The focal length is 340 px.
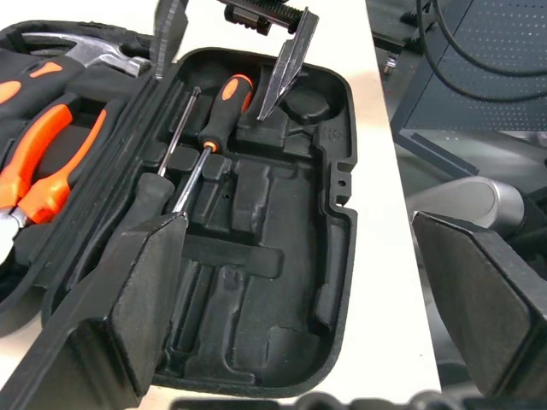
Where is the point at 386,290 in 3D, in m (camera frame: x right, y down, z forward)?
(0.065, 0.050, 0.196)

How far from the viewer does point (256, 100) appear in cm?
25.0

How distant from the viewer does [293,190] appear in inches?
8.95

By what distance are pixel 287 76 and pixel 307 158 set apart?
5.7 centimetres

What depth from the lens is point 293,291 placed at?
18.6 cm

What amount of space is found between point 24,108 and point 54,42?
86 mm

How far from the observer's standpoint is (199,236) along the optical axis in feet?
0.644

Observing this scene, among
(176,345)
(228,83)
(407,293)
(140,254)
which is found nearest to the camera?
(140,254)

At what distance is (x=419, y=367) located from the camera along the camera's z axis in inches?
6.87

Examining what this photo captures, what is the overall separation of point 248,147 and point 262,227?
64 mm

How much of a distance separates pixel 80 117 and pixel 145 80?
53 millimetres

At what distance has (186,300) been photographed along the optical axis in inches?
6.57

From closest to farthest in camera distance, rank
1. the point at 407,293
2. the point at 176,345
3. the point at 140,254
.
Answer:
the point at 140,254 < the point at 176,345 < the point at 407,293

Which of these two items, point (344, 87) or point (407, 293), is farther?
point (344, 87)

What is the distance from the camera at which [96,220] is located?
175 millimetres

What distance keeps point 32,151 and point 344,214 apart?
0.189m

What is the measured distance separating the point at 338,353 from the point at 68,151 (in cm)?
19.5

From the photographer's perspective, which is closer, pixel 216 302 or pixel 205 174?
pixel 216 302

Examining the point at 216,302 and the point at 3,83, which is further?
the point at 3,83

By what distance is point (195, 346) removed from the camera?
0.152 meters

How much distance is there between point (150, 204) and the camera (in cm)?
18.6

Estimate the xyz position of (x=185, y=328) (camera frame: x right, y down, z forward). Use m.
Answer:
(-0.042, 0.058, 0.158)

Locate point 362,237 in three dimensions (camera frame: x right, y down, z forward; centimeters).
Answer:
(5.6, 2.0, 21.4)
